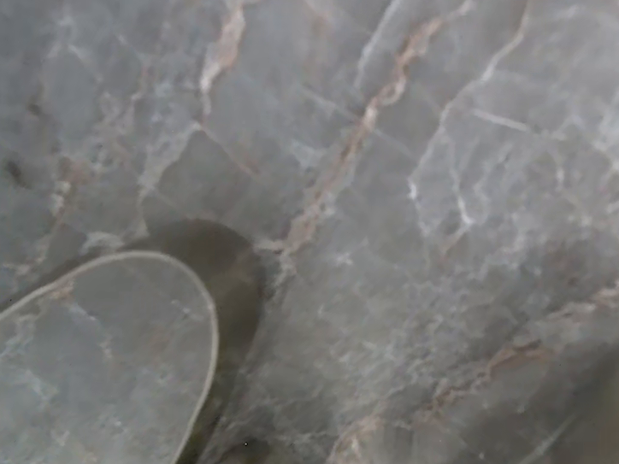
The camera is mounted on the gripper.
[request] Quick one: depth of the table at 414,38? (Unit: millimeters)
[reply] 75 millimeters
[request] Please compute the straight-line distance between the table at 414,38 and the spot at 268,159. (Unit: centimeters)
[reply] 2.7 centimeters
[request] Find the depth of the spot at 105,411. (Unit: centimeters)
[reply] 12.1 centimeters
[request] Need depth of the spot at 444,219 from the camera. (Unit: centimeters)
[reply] 8.2 centimeters
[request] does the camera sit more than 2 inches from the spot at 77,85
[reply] Yes
